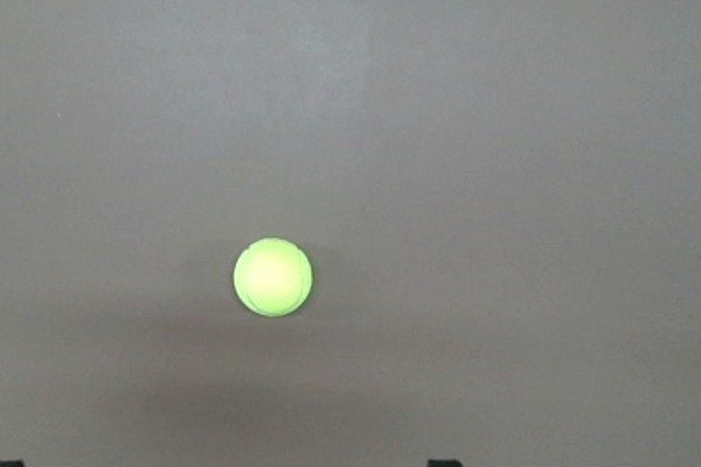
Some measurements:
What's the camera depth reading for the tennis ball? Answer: 558 millimetres, roughly.
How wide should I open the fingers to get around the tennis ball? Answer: Around 66 millimetres across.
